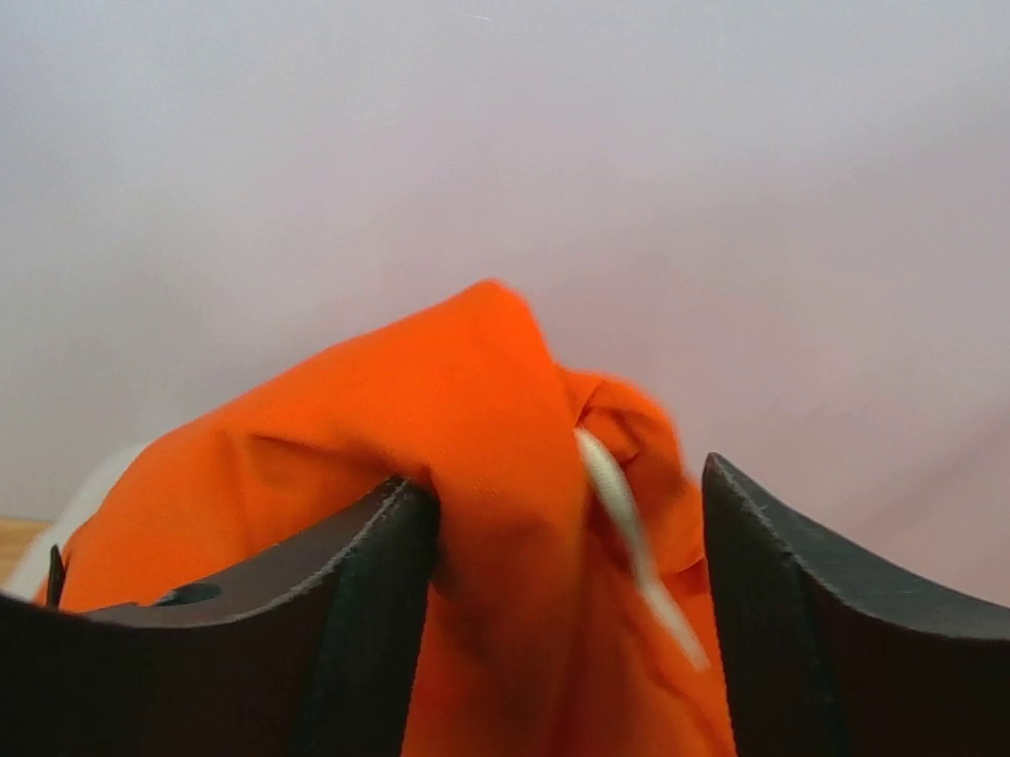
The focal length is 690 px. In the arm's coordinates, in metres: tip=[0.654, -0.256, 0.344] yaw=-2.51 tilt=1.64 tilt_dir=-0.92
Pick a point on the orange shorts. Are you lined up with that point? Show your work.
Orange shorts: at (493, 410)
Going straight down, the gripper lands at: (572, 471)
Gap right in the image ≈ -0.022 m
Gap up in the image ≈ -0.001 m
Image right, in the arm's axes = (cos(yaw), sin(yaw)) = (cos(-2.51), sin(-2.51)) = (-0.807, -0.590)
Image up, in the arm's axes = (-sin(yaw), cos(yaw)) = (0.590, -0.807)
Move = gap right × image right + gap up × image up = -0.022 × (-0.807, -0.590) + (-0.001) × (0.590, -0.807) = (0.017, 0.014) m
New position = tip + move = (0.654, -0.256) + (0.017, 0.014) = (0.671, -0.242) m
Distance to move = √(0.017² + 0.014²) = 0.022 m
Lined up (within 0.02 m)? 0.022 ≥ 0.02, so no
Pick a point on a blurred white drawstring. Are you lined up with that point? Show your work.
Blurred white drawstring: at (623, 513)
Going straight down, the gripper lands at: (572, 471)
Gap right in the image ≈ 0.013 m
Gap up in the image ≈ -0.006 m
Image right, in the arm's axes = (cos(yaw), sin(yaw)) = (cos(-2.51), sin(-2.51)) = (-0.807, -0.590)
Image up, in the arm's axes = (-sin(yaw), cos(yaw)) = (0.590, -0.807)
Move = gap right × image right + gap up × image up = 0.013 × (-0.807, -0.590) + (-0.006) × (0.590, -0.807) = (-0.014, -0.003) m
New position = tip + move = (0.654, -0.256) + (-0.014, -0.003) = (0.640, -0.259) m
Distance to move = √((-0.014)² + (-0.003)²) = 0.014 m
Lined up (within 0.02 m)? 0.014 < 0.02, so yes
